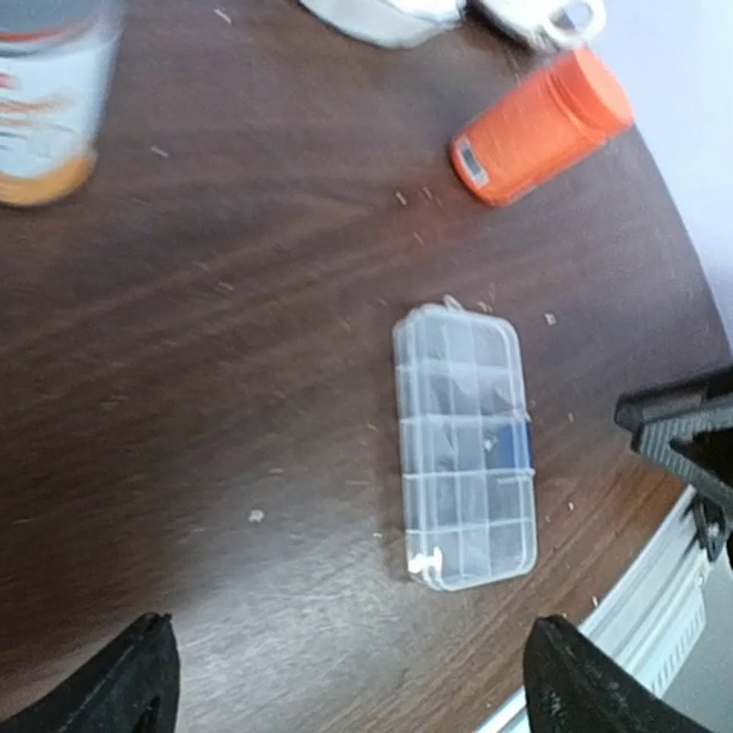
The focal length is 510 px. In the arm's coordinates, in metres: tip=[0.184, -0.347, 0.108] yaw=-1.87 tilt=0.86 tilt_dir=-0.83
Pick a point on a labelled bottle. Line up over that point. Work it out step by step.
Labelled bottle: at (26, 64)
Going straight down, the gripper lands at: (217, 588)
Gap right in the picture ≈ -0.093 m
Gap up in the picture ≈ 0.134 m
Picture right, in the arm's axes = (cos(yaw), sin(yaw)) = (cos(-1.87), sin(-1.87)) = (-0.295, -0.956)
Picture up, in the arm's axes = (-sin(yaw), cos(yaw)) = (0.956, -0.295)
Move = gap right * picture right + gap up * picture up = -0.093 * (-0.295, -0.956) + 0.134 * (0.956, -0.295) = (0.156, 0.049) m
Goal = tip + move = (0.184, -0.347) + (0.156, 0.049) = (0.340, -0.298) m
Length of the move = sqrt(0.156^2 + 0.049^2) = 0.164 m
Lined up before the move (within 0.02 m)? 0.164 >= 0.02, so no
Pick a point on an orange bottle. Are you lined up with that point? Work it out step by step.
Orange bottle: at (570, 106)
Going straight down, the gripper lands at: (217, 588)
Gap right in the picture ≈ 0.131 m
Gap up in the picture ≈ 0.224 m
Picture right, in the arm's axes = (cos(yaw), sin(yaw)) = (cos(-1.87), sin(-1.87)) = (-0.295, -0.956)
Picture up, in the arm's axes = (-sin(yaw), cos(yaw)) = (0.956, -0.295)
Move = gap right * picture right + gap up * picture up = 0.131 * (-0.295, -0.956) + 0.224 * (0.956, -0.295) = (0.175, -0.191) m
Goal = tip + move = (0.184, -0.347) + (0.175, -0.191) = (0.359, -0.538) m
Length of the move = sqrt(0.175^2 + (-0.191)^2) = 0.259 m
Lined up (within 0.02 m)? 0.259 >= 0.02, so no
